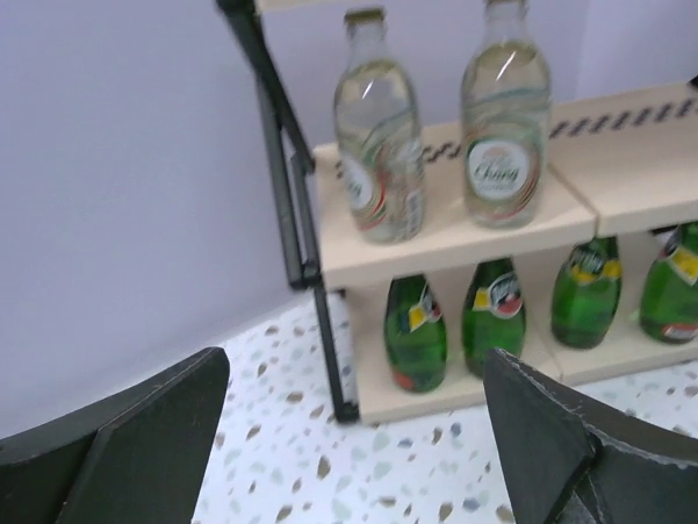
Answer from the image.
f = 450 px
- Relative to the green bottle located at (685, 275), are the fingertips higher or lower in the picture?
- The fingertips are lower in the picture.
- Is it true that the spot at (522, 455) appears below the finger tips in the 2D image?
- Yes.
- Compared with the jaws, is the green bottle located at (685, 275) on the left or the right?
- Right for the green bottle located at (685, 275).
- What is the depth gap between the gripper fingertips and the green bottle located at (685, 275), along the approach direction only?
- Approximately 8.8 inches.
